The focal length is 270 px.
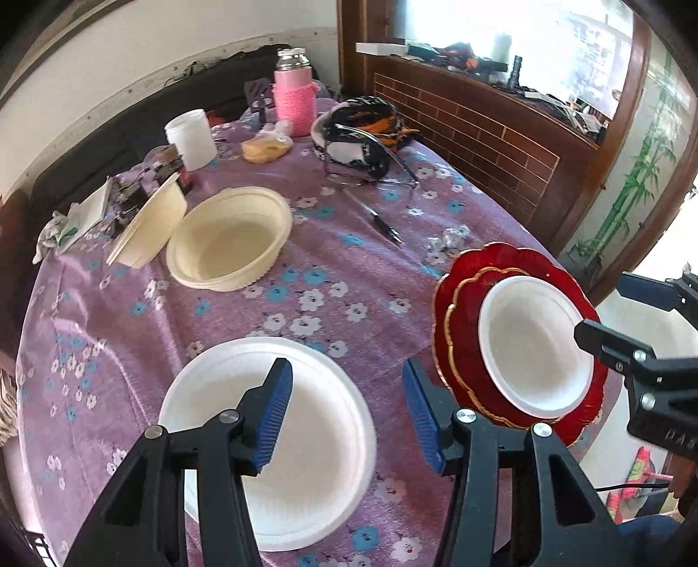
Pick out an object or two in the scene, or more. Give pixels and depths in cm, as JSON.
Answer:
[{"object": "white bowl", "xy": [306, 441], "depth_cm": 18.6}, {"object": "purple floral bench", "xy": [332, 271], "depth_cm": 28.1}]

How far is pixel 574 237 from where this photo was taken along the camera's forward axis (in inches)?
29.23

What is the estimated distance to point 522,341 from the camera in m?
0.225

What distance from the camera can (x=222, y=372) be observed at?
181mm

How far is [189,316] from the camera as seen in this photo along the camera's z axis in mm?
254

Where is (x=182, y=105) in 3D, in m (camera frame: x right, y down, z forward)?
(-0.861, -0.980, 0.936)

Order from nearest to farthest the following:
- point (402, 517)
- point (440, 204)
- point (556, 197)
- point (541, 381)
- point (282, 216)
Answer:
point (402, 517), point (541, 381), point (282, 216), point (440, 204), point (556, 197)

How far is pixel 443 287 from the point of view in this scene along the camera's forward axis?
0.716ft

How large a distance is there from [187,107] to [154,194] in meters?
1.307

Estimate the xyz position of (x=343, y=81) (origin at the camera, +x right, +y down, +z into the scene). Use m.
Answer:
(-0.031, -1.320, 1.287)

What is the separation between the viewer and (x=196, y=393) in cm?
16.8

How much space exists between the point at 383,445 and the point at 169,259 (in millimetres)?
273

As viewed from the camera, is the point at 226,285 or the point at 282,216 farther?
the point at 282,216

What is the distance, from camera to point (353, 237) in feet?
0.978

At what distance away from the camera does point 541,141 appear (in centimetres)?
57.0

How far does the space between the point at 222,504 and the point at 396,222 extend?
1.065ft

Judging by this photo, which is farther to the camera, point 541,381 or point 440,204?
point 440,204

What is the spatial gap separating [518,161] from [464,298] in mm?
787
